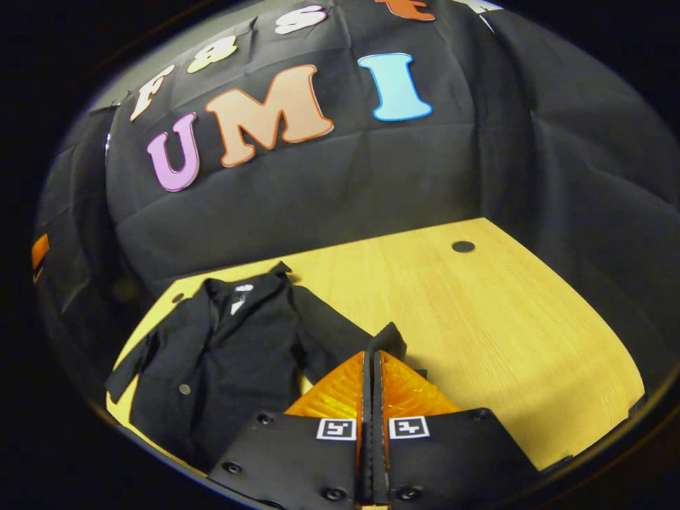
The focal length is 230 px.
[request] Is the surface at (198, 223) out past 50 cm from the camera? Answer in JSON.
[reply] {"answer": true}
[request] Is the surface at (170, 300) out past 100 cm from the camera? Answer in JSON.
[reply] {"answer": false}
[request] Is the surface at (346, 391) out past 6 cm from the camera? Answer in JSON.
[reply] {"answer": true}
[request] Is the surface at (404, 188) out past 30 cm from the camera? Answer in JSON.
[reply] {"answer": true}
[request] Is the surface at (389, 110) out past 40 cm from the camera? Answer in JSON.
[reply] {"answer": true}
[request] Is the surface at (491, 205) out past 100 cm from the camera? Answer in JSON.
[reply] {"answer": false}
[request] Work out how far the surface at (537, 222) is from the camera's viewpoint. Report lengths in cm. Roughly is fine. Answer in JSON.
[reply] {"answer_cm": 61}
